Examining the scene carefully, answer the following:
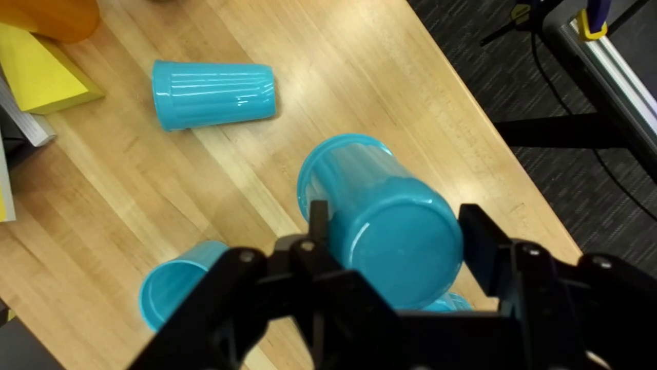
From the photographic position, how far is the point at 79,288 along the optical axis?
458 mm

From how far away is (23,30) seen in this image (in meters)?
0.396

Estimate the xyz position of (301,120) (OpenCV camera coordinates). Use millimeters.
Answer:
(-33, -78, 454)

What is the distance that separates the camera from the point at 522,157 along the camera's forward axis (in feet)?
4.938

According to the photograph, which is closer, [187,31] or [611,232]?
[187,31]

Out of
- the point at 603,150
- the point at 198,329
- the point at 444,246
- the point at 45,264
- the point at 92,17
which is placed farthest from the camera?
the point at 603,150

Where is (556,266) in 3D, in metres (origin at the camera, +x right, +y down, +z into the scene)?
(0.071, 0.026, 0.118)

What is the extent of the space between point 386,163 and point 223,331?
0.123 m

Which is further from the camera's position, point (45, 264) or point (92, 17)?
point (45, 264)

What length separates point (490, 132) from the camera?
46.3cm

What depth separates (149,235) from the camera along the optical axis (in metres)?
0.456

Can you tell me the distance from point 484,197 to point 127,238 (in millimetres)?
440

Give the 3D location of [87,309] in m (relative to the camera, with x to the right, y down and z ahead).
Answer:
(-0.294, 0.152, 0.460)

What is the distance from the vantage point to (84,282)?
0.458m

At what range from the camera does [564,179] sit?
152.5 centimetres

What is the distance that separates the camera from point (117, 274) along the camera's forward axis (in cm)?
45.8

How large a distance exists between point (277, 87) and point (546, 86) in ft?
4.688

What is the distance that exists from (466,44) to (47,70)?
4.664 ft

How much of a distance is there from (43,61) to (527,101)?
1.571 m

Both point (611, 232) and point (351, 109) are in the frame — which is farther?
point (611, 232)

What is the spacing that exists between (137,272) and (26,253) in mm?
134

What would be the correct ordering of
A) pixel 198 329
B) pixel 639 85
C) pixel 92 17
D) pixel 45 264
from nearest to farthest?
pixel 198 329 → pixel 92 17 → pixel 45 264 → pixel 639 85

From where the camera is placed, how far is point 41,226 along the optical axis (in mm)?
453
